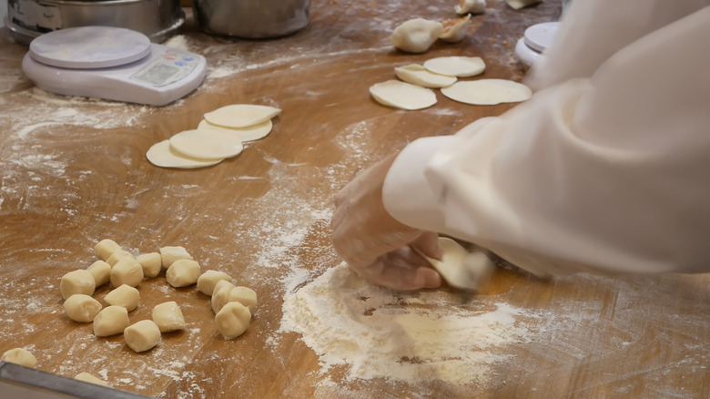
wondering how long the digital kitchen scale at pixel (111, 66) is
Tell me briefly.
At full length, the digital kitchen scale at pixel (111, 66) measures close to 21 centimetres.
